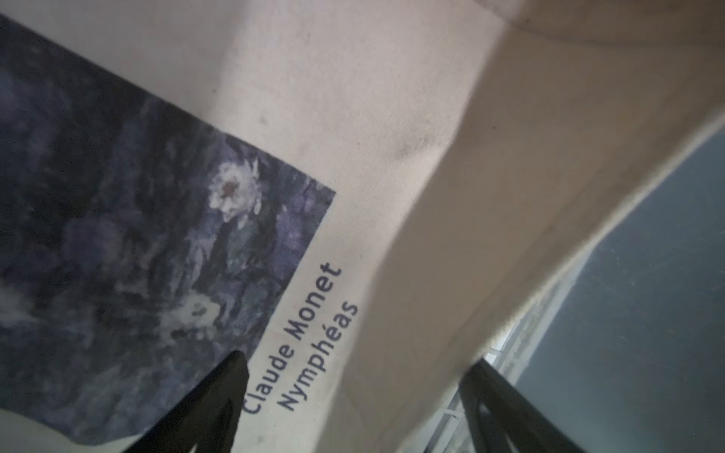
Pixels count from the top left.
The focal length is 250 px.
What distance is the canvas bag @ x=392, y=117 from the robot's fingertips?
(1) 2 in
(2) 4 in
2
